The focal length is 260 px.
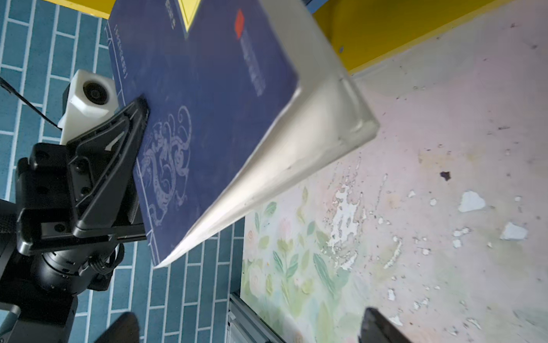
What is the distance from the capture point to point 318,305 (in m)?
0.408

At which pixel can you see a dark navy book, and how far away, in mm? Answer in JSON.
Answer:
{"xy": [209, 92], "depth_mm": 100}

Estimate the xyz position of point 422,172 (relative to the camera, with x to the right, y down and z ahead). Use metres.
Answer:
(0.154, 0.001, 0.298)

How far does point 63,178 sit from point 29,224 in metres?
0.034

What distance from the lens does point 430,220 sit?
0.286 meters

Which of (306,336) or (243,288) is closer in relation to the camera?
(306,336)

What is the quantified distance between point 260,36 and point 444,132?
26.8 cm

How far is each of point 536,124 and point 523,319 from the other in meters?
0.140

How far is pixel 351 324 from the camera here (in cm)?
35.5

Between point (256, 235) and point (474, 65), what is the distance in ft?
1.489

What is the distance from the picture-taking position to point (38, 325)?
0.202 metres

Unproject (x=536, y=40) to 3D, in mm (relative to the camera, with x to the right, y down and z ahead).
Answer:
(204, -97, 234)

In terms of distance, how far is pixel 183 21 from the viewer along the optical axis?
0.385ft

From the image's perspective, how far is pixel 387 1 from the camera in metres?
0.342

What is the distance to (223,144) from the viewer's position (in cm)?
9.1

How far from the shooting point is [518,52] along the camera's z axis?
24.2 centimetres

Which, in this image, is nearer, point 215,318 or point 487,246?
point 487,246

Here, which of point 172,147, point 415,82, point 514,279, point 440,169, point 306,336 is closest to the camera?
point 172,147
